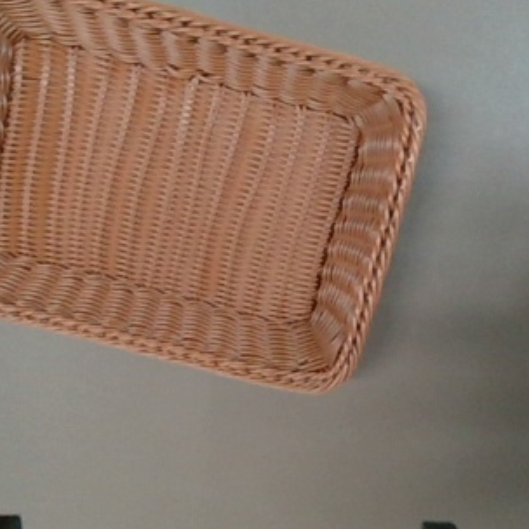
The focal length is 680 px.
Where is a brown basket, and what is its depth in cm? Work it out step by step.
Position in the image: (152, 178)
Edge pixels: (112, 343), (196, 14)
Apparent size = sqrt((196 - 112)^2 + (343 - 14)^2) = 340 px
Physical size ≈ 24.7 cm
Distance = focal length * physical size / apparent size = 680 * 24.7 / 340 = 49.4 cm
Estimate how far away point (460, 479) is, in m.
0.615
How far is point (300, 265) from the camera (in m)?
0.560
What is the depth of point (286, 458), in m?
0.610
